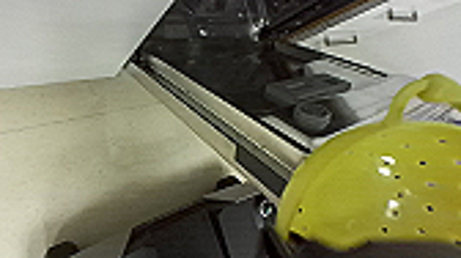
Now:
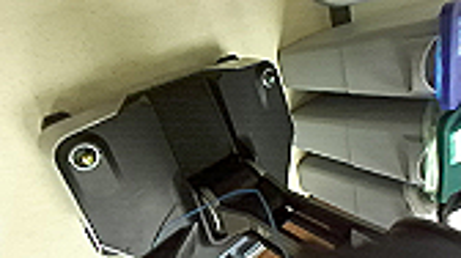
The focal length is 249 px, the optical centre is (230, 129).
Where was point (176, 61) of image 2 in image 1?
[182, 181]
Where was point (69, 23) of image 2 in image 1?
[91, 154]
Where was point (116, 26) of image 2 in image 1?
[131, 153]
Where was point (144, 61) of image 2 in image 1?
[151, 183]
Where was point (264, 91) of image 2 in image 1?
[262, 222]
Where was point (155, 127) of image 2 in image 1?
out of view
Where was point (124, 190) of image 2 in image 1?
out of view
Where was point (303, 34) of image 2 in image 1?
hidden
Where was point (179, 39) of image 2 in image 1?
[186, 161]
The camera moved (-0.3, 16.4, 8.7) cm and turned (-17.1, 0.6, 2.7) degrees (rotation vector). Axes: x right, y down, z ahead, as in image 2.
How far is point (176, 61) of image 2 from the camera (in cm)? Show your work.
In image 1: (182, 181)
Lens distortion: small
Without the rotation = (182, 181) rotated by (17.1, -0.6, -2.7) degrees = (181, 108)
Parallax in y = 108 - 61 = 47 px
Pixels from centre = 108 - 129 = -21 px
Depth = (focal length * move down - pixels from centre * move ahead) / parallax = (249 * 16.4 - (-21) * 8.7) / 47 = (4083.6 - (-182.7)) / 47 = 4266.3 / 47 = 90.8 cm
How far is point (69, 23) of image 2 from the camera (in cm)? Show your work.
In image 1: (91, 154)
Lens distortion: small
Without the rotation = (91, 154) rotated by (17.1, -0.6, -2.7) degrees = (86, 86)
Parallax in y = 86 - 23 = 63 px
Pixels from centre = 86 - 129 = -43 px
Depth = (focal length * move down - pixels from centre * move ahead) / parallax = (249 * 16.4 - (-43) * 8.7) / 63 = (4083.6 - (-374.1)) / 63 = 4457.7 / 63 = 70.8 cm
